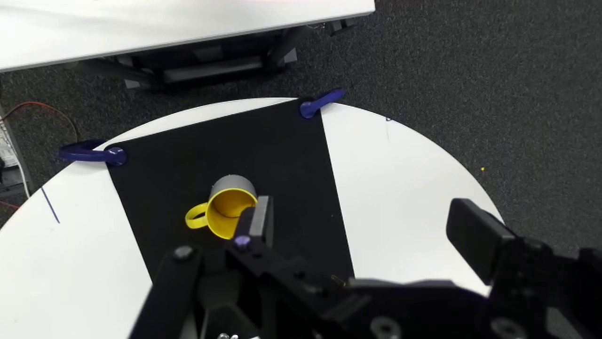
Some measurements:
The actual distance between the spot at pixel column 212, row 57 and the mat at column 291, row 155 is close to 68.0 cm.
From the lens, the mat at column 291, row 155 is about 59.0 cm away.
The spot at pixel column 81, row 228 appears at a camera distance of 54.7 cm.
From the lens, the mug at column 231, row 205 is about 57.9 cm away.
